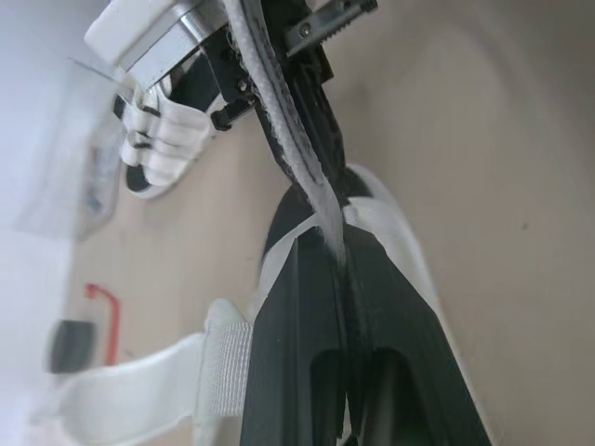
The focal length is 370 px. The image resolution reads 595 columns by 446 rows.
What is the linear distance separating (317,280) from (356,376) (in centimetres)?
1.8

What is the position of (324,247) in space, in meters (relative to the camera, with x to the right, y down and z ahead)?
(0.005, 0.005, 0.077)

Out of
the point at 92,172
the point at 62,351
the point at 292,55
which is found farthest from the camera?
the point at 92,172

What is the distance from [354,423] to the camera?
0.219ft

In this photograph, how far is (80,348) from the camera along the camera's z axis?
443 mm

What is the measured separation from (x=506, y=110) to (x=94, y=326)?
1.652ft

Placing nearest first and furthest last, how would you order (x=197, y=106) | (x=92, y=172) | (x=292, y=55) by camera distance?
(x=292, y=55) < (x=197, y=106) < (x=92, y=172)

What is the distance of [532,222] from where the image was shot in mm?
152

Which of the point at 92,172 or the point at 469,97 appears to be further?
the point at 92,172

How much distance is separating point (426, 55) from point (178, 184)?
0.291 m

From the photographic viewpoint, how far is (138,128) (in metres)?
0.333

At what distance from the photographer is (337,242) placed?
0.257 ft

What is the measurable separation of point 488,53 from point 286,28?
115 millimetres

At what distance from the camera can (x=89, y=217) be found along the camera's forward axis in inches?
22.48

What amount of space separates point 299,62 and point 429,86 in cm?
9.6

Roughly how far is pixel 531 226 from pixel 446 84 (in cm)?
9.4

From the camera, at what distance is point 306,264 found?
7.3cm

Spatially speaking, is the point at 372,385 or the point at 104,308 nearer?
the point at 372,385

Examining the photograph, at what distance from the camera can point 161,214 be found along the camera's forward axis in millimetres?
422

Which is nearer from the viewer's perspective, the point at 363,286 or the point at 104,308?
the point at 363,286

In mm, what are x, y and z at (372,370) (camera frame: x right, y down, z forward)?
(12, 25, 60)

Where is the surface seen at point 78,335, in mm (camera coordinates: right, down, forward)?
(-273, 141, 447)

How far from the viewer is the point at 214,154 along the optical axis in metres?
0.368
